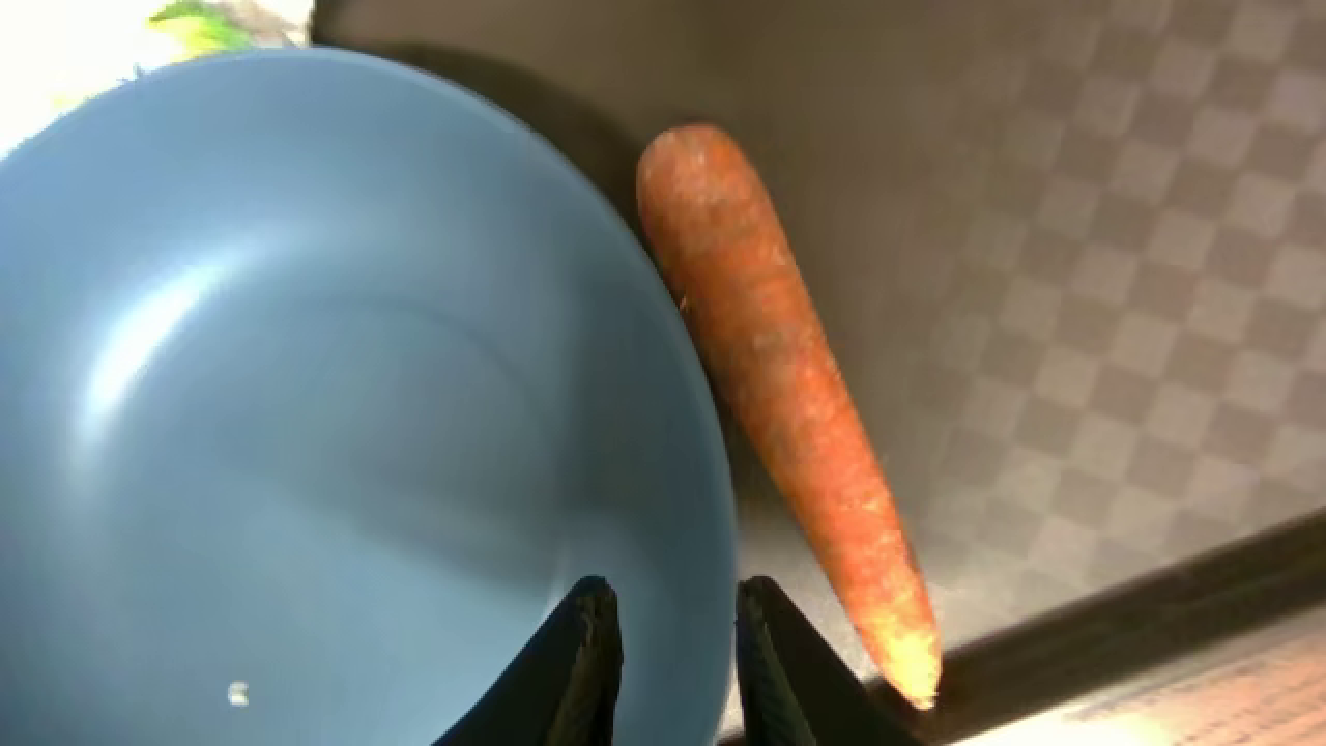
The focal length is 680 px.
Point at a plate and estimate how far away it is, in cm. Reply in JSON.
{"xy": [361, 423], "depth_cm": 14.8}
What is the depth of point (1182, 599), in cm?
14.3
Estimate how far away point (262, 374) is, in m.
0.149
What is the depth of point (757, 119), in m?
0.165
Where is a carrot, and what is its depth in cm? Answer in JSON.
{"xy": [707, 208], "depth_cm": 13.8}
